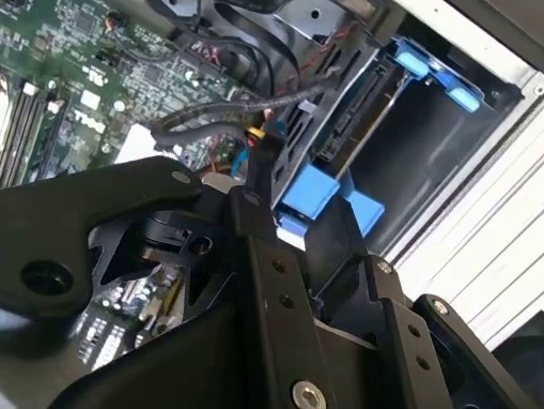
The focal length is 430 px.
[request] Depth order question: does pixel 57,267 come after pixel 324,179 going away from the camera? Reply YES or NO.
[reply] NO.
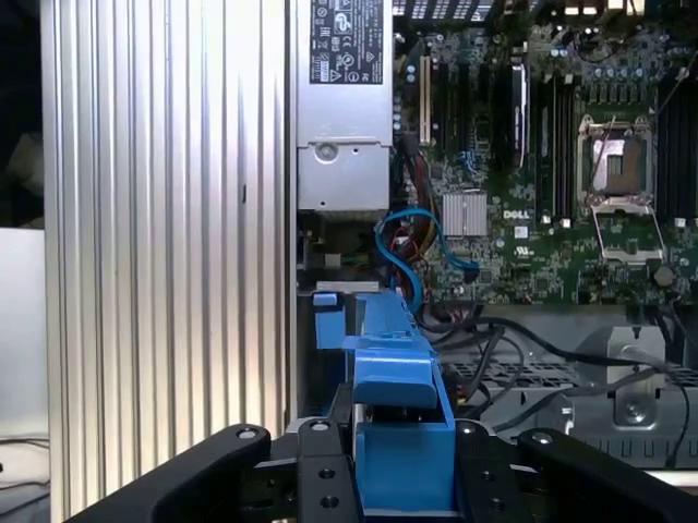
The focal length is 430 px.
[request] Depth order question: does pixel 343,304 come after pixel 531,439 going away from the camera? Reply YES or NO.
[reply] YES.
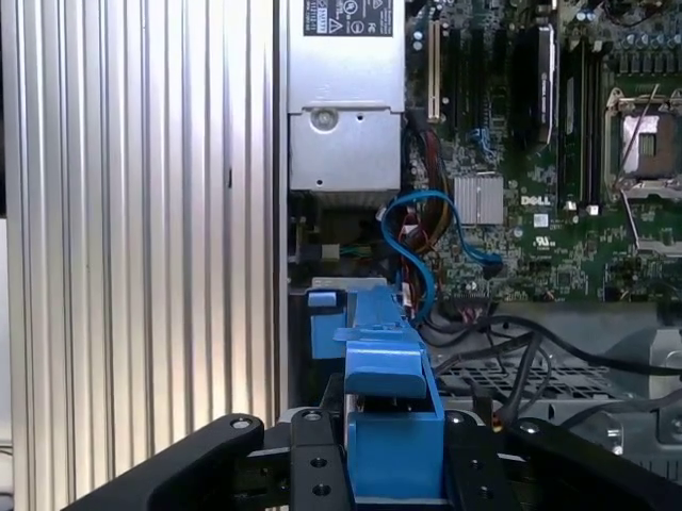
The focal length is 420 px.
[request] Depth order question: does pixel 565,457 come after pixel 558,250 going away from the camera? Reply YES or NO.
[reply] NO.
